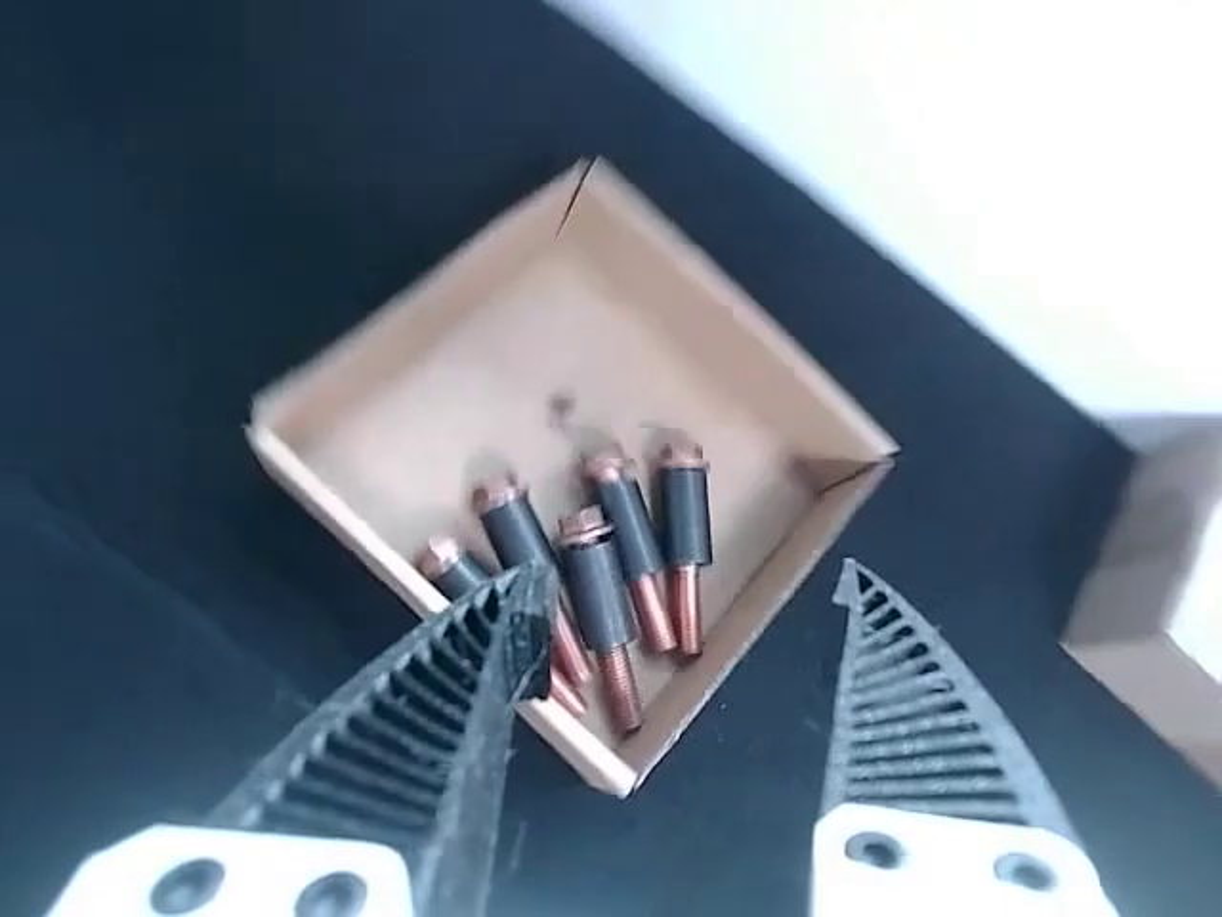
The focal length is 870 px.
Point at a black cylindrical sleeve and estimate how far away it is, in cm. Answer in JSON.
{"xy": [621, 497], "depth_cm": 31.9}
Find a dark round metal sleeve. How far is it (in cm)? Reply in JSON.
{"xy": [684, 486], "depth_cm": 32.6}
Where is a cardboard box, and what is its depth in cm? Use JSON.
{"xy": [579, 325], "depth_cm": 34.6}
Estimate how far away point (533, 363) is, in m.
0.337
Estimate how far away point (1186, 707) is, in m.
0.344
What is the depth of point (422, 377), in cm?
32.3
